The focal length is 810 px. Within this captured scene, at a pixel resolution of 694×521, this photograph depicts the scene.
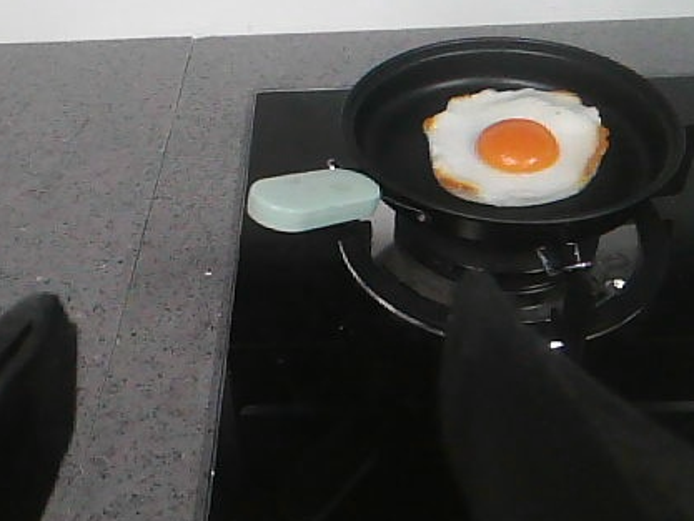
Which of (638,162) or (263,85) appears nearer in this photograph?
(638,162)

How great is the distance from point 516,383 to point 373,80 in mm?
361

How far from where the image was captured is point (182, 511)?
359mm

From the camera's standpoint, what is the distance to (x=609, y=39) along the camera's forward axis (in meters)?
0.666

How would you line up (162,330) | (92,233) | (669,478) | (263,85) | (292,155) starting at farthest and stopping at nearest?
(263,85) > (292,155) > (92,233) > (162,330) > (669,478)

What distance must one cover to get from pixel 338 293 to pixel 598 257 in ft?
0.459

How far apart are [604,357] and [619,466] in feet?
1.140

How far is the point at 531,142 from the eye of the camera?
0.417 meters

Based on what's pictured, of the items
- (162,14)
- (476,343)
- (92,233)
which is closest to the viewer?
(476,343)

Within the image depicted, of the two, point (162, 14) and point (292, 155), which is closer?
point (292, 155)

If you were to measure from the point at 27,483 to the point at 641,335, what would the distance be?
1.228 feet

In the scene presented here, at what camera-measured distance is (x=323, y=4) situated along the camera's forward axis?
66.6 centimetres

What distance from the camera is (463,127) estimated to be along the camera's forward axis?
0.434m

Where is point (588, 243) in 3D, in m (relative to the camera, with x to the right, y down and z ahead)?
(0.111, -0.008, 0.392)

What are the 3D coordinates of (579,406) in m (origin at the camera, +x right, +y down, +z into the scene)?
(0.025, 0.015, 0.092)

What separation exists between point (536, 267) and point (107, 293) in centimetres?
23.2

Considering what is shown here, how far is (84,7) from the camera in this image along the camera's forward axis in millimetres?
659

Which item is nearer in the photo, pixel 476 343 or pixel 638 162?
pixel 476 343

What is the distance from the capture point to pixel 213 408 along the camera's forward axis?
0.397 metres

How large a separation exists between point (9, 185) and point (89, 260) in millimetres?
105

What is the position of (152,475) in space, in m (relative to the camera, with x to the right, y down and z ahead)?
(-0.087, 0.095, 0.371)

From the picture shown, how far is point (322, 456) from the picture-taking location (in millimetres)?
376

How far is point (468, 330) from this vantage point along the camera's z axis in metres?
0.120
